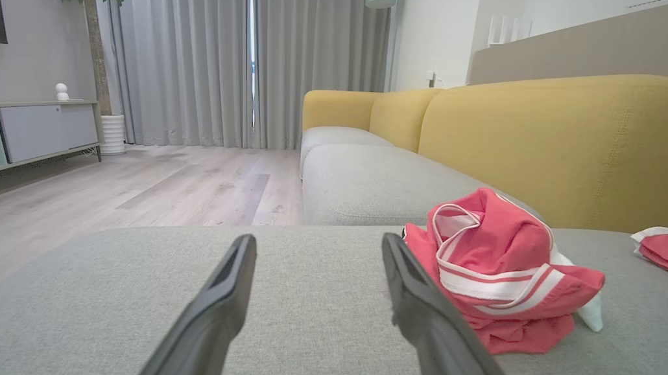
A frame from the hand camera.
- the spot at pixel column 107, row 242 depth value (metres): 0.420
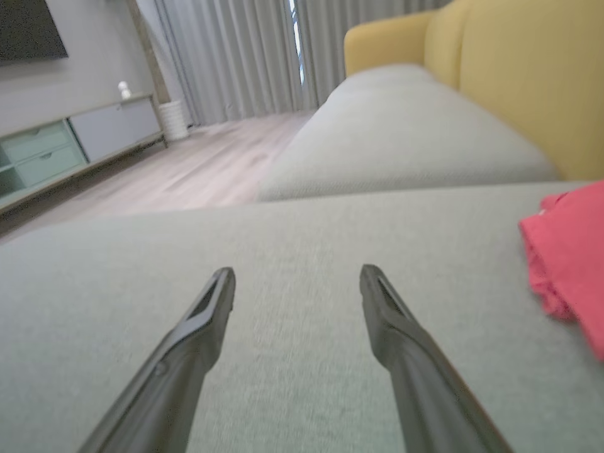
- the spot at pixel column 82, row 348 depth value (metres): 0.230
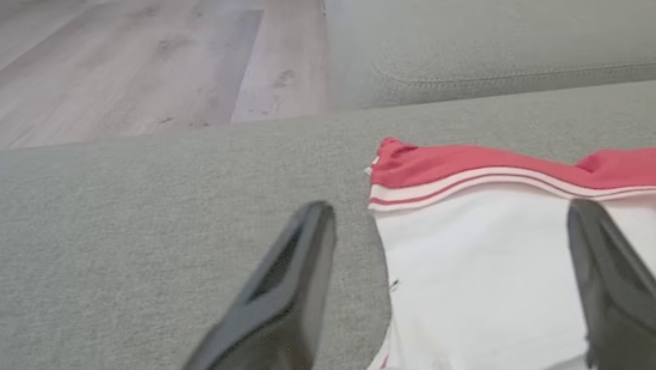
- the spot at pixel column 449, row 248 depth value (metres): 0.238
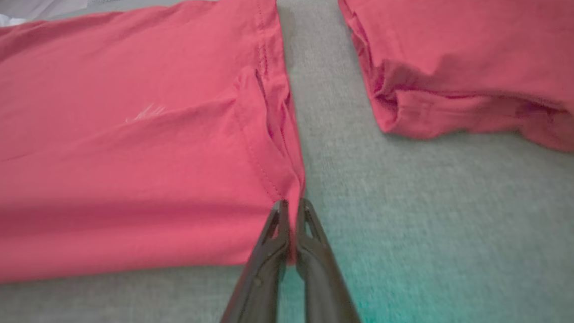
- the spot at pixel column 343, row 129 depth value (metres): 0.137
